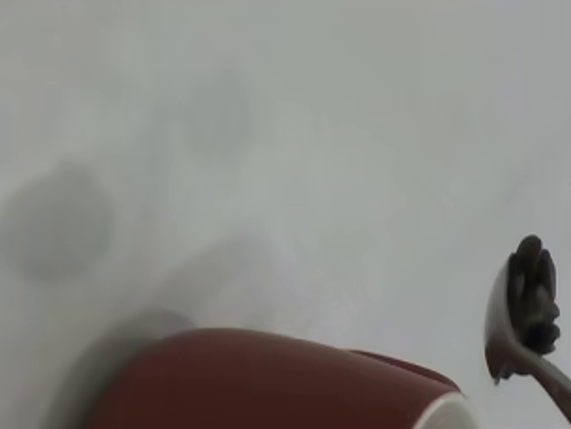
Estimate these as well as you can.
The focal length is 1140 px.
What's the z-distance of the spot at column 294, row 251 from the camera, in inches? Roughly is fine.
approximately 15 in

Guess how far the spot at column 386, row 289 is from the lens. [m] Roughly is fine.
approximately 0.45 m

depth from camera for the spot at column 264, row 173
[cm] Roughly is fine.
approximately 36 cm

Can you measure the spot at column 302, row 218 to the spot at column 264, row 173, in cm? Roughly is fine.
approximately 3 cm

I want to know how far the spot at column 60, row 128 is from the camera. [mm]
approximately 276 mm

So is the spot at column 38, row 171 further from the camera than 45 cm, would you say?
no

